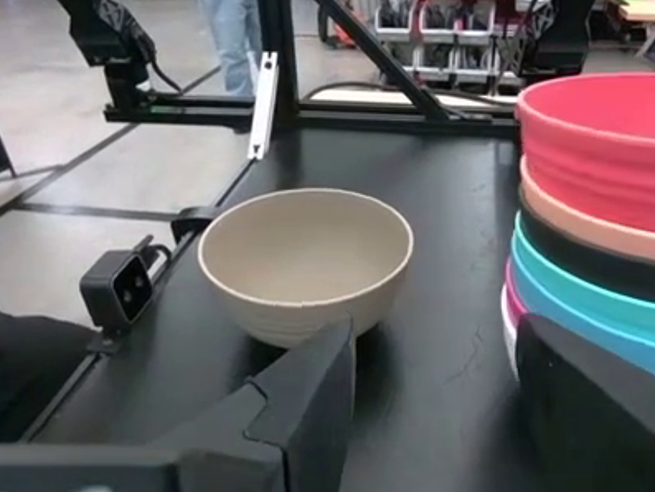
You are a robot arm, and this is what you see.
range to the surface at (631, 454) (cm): 6.2
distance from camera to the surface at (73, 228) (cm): 220.1
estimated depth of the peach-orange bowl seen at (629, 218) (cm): 20.2
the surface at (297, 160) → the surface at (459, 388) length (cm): 40.6
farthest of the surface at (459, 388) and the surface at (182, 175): surface at (182, 175)
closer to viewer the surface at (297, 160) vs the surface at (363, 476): surface at (363, 476)
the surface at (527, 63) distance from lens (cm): 66.4
